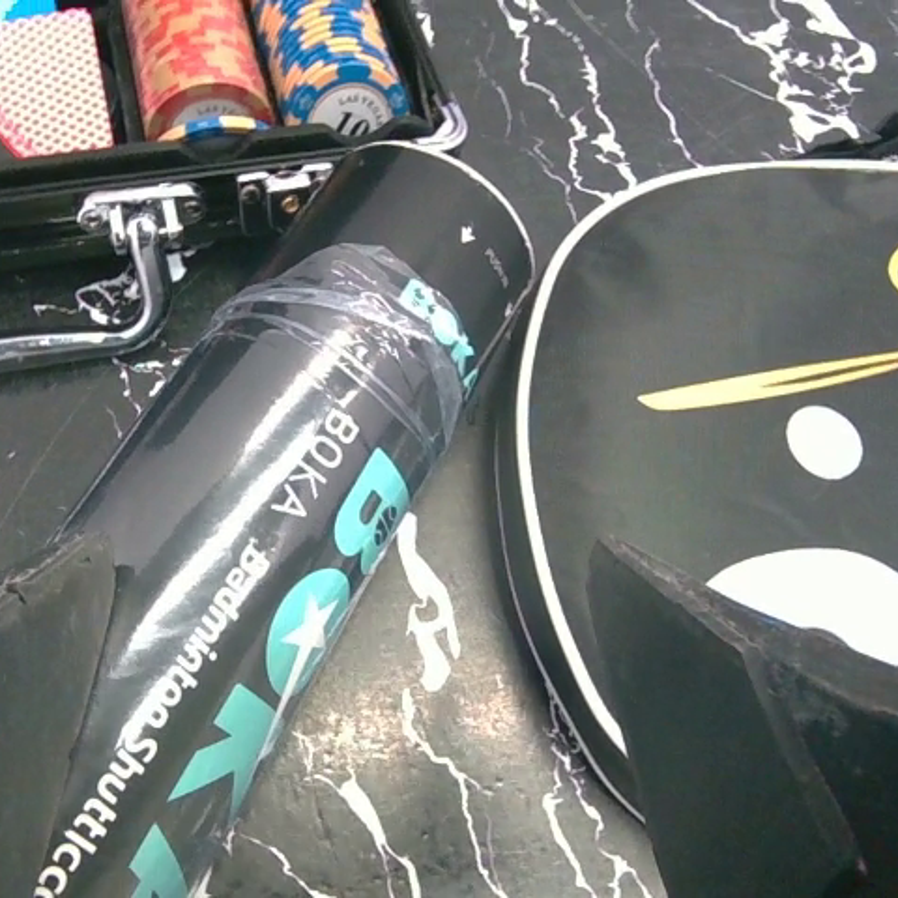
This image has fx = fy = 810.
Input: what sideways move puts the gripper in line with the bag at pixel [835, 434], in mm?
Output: Right by 131 mm.
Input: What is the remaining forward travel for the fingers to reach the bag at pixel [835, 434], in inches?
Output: Approx. 2.5 in.
